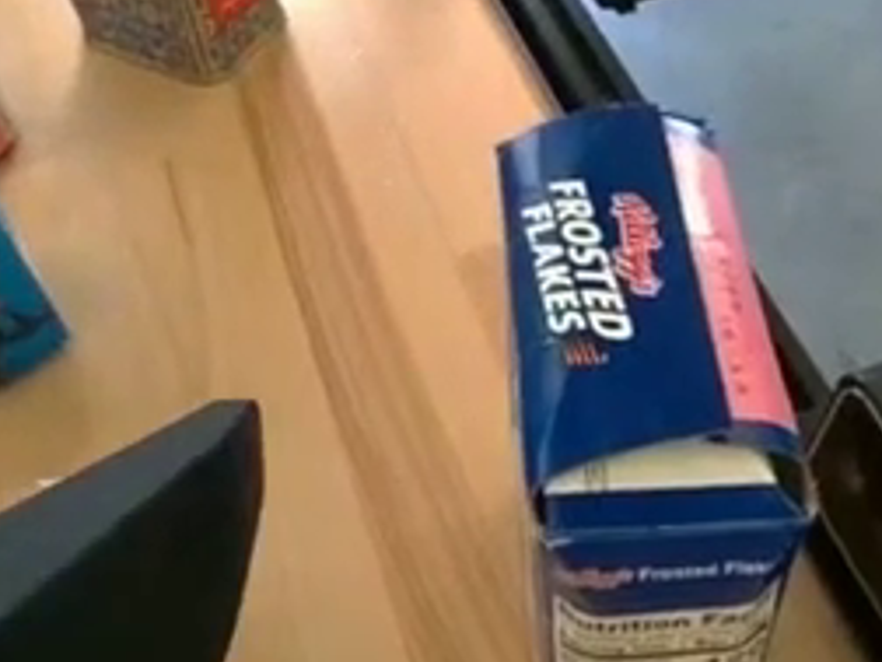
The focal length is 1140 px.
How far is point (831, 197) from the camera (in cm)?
141.9
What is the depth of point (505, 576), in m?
0.274
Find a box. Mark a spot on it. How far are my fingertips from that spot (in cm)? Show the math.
Where the fingertips would meet: at (605, 456), depth ≈ 11.0 cm
Box: at (649, 439), depth ≈ 14.9 cm
Forward = object depth - fingertip depth = 14.9 - 11.0 = 3.9 cm
Right of the fingertips ≈ 1.0 cm
Down from the fingertips ≈ 0.5 cm
Distance = sqrt(forward^2 + right^2 + down^2) = sqrt(3.9^2 + 1.0^2 + 0.5^2) = 4.1 cm
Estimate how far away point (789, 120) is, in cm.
150.8
